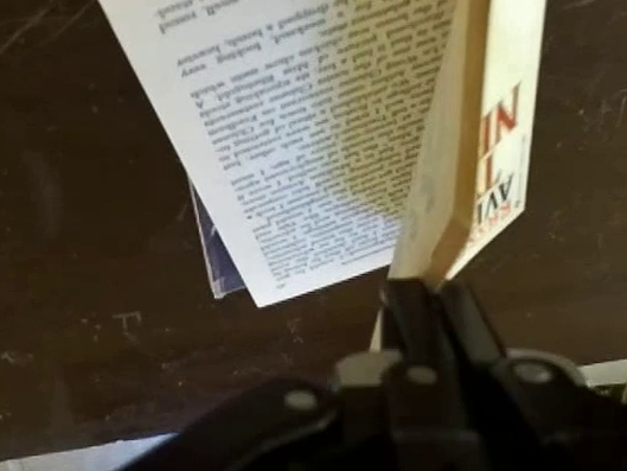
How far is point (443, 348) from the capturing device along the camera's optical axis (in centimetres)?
14.1

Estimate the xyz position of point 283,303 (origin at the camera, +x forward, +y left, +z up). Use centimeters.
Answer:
(38.3, 1.3, -3.0)

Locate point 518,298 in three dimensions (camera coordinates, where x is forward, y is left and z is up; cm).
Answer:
(41.0, -9.5, -2.9)

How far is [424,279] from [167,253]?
0.204 meters

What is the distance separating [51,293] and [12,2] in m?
0.124

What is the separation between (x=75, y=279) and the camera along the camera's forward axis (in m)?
0.352

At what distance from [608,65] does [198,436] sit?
0.281 m

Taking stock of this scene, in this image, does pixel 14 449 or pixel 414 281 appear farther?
pixel 14 449

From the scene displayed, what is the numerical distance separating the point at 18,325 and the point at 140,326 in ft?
0.166

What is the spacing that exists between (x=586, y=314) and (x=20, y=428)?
0.272 m

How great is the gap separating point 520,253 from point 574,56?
0.311 ft

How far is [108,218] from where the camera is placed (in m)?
0.339

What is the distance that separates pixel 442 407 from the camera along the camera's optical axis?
4.71 inches

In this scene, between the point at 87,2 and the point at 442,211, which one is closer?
the point at 442,211

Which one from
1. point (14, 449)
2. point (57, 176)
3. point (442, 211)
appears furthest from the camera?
point (14, 449)

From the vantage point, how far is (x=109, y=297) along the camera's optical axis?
36.2 cm

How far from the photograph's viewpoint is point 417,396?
12.3 centimetres

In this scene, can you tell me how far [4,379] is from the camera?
1.231 ft

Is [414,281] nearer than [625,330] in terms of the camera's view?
Yes

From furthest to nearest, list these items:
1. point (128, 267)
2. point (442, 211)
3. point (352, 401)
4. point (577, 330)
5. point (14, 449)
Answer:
1. point (577, 330)
2. point (14, 449)
3. point (128, 267)
4. point (442, 211)
5. point (352, 401)

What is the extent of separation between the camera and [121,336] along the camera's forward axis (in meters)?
0.375

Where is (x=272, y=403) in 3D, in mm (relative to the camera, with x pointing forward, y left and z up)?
(118, 6, -23)

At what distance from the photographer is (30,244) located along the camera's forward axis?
33.8 cm
